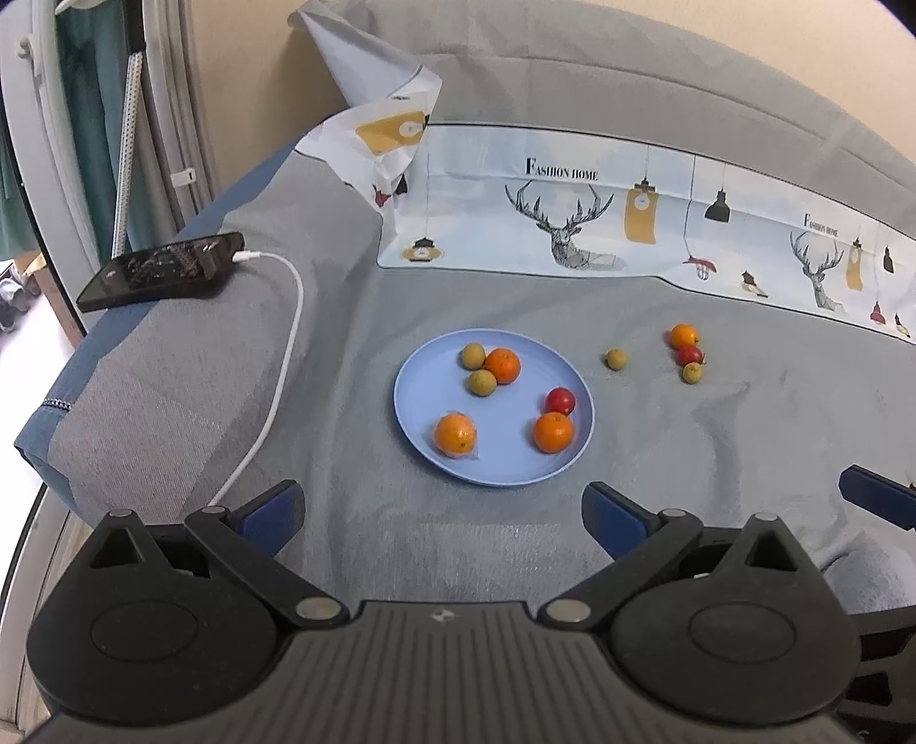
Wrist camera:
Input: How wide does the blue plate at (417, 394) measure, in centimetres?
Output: About 19.9 centimetres.
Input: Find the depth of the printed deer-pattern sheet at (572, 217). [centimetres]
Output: About 69.4 centimetres from the camera.
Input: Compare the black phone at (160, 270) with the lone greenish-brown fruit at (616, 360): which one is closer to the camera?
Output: The black phone, I think.
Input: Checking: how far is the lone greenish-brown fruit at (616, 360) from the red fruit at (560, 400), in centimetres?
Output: I get 12.3 centimetres.
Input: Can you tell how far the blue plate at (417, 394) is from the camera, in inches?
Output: Close to 16.8 inches.
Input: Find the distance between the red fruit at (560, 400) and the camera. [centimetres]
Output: Maybe 41.3 centimetres.
